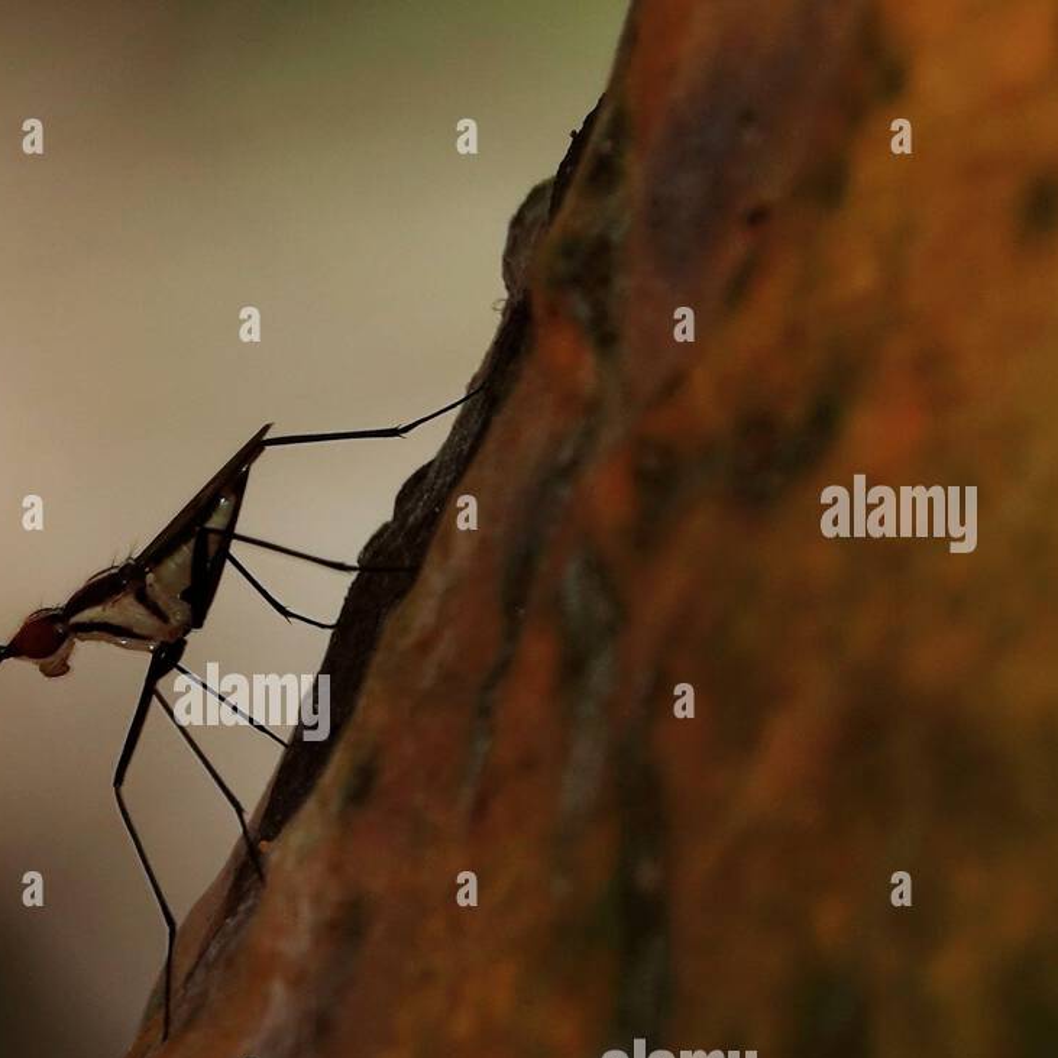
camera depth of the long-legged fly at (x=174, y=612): 62mm
